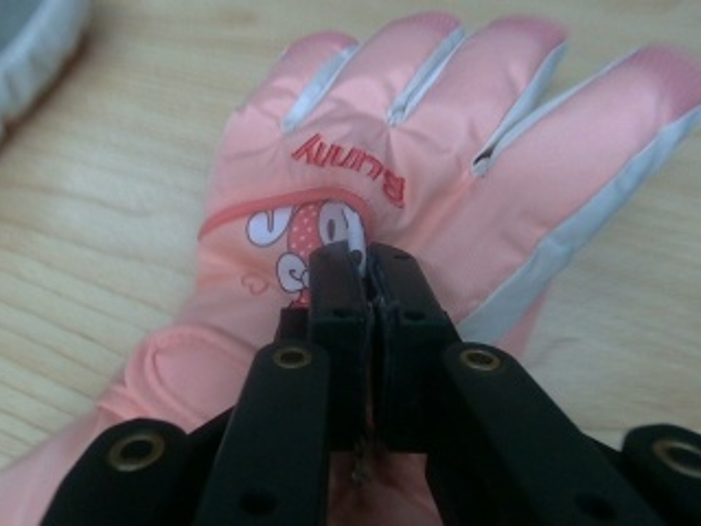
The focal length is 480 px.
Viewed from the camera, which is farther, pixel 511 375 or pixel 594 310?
pixel 594 310

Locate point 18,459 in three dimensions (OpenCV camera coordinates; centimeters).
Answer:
(-8.9, 5.3, 12.0)

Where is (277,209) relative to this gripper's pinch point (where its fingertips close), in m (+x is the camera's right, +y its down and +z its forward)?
(-0.020, -0.021, 0.020)

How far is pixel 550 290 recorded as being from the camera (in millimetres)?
155

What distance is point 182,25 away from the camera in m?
0.187

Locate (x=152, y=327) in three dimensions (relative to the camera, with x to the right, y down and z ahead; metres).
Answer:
(-0.059, 0.019, 0.137)

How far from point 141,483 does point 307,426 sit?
19 mm

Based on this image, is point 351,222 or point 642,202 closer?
point 351,222

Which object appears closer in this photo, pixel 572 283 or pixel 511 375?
pixel 511 375

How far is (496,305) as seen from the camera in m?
0.119

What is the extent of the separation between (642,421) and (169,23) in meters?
0.216

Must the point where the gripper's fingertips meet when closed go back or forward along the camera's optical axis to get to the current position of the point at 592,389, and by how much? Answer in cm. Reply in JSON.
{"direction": "forward", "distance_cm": 3.0}

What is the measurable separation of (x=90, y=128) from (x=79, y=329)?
7.5cm

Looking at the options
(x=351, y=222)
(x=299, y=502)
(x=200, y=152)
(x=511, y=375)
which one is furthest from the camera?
(x=200, y=152)

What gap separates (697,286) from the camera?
160 mm

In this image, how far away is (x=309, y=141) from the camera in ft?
0.469

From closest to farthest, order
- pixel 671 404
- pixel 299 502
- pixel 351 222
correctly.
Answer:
pixel 299 502 < pixel 351 222 < pixel 671 404

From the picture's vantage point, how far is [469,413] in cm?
6.2

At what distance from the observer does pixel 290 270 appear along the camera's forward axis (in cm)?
12.3

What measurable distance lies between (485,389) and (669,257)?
0.131m

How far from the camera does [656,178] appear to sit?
0.176 m

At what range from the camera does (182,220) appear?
15.2cm

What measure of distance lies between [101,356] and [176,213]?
50mm

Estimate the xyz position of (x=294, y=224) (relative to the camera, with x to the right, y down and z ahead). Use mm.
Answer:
(-15, -10, 128)

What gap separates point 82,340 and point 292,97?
0.101 meters

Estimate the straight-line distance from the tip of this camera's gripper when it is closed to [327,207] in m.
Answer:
0.027

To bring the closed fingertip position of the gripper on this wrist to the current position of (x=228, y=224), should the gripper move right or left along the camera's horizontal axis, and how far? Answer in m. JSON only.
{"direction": "left", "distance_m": 0.034}
